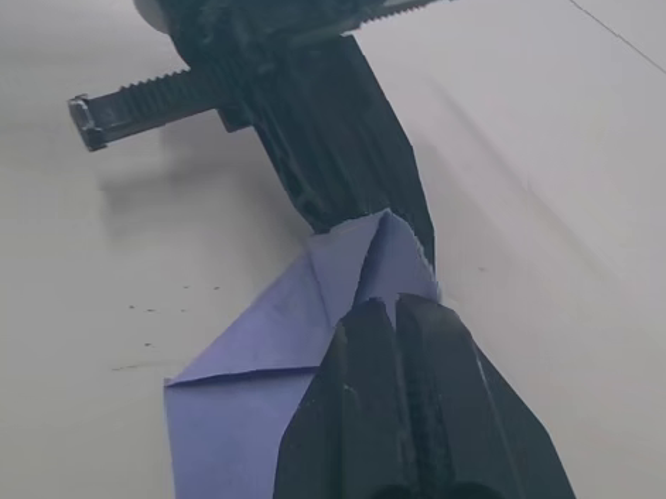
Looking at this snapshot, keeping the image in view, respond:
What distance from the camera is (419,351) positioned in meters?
0.074

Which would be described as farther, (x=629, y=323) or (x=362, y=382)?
(x=629, y=323)

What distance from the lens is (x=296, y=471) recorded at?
0.206ft

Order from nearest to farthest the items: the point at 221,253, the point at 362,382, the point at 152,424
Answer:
the point at 362,382 → the point at 152,424 → the point at 221,253

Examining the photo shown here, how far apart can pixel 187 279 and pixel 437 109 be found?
0.467 ft

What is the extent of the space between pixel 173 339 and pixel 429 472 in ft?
0.295

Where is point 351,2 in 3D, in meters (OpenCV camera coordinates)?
(0.005, -0.060, 0.135)

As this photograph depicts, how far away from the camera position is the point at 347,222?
14.2cm

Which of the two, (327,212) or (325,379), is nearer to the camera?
(325,379)

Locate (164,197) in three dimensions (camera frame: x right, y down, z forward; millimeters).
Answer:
(-51, -16, 171)

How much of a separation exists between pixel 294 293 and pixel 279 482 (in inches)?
3.32

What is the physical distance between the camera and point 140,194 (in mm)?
169

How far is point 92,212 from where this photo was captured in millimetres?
161

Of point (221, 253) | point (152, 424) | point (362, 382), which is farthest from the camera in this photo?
point (221, 253)

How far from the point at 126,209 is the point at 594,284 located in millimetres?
152

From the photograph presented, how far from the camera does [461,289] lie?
0.168 metres

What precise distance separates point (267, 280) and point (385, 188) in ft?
0.138

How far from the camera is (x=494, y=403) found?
6.7 cm

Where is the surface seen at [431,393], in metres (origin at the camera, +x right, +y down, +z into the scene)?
(0.012, 0.018, 0.067)

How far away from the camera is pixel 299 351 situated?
130mm

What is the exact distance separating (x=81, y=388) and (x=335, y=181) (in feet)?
0.251

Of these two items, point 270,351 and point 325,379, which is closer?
point 325,379

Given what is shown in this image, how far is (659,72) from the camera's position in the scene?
33.0 cm
